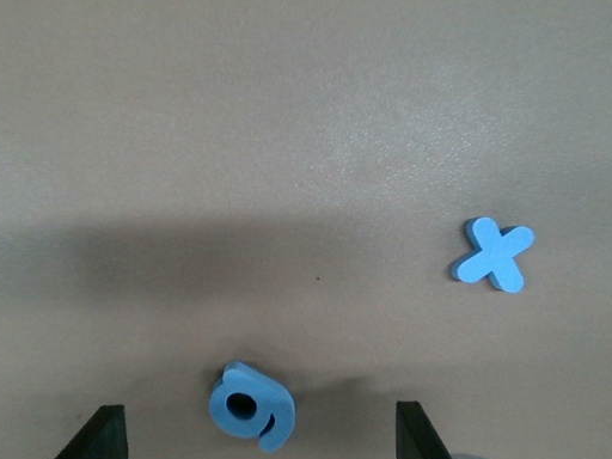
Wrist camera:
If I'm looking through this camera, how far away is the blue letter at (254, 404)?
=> It's about 17.1 centimeters away.
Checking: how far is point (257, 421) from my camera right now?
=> I'd say 16.6 centimeters.
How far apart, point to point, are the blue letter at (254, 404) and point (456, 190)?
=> Best guess: 10.9 centimeters.
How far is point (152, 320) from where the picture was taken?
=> Looks like 16.8 centimeters.
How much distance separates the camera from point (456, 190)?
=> Roughly 17.0 centimeters from the viewpoint.
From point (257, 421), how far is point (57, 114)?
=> Somewhere around 13.2 centimeters.
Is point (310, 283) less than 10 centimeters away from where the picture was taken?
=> No
